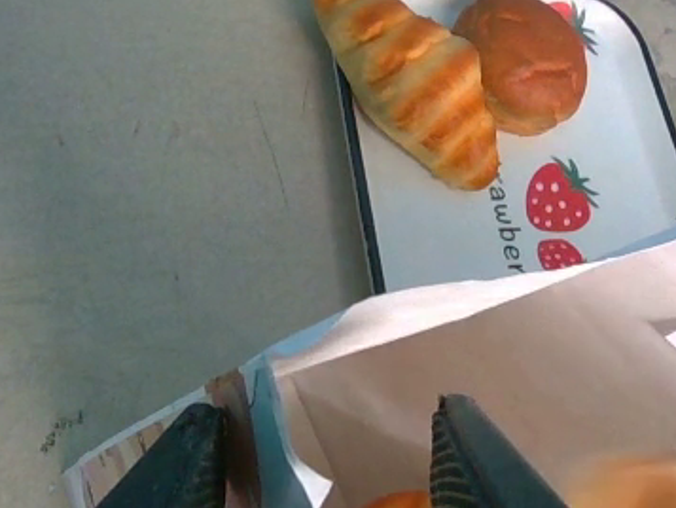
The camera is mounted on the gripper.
Viewing the camera frame correctly, on which side of the gripper is the ridged croissant seen at (408, 74), right or left?
A) left B) right
B
Sweeping the round bun seen at (519, 59) closer to the ridged croissant seen at (408, 74): fingers go on which side of the round bun seen at (519, 59), left or right, in the camera view?
A) right B) left
A
Which half of a non-mirrored copy of this photo contains the part of the strawberry tray seen at (455, 237), right or left?
A) left B) right
B
Swinging the camera right or left: which one points it more at the round bun seen at (519, 59)?
A) right B) left
A
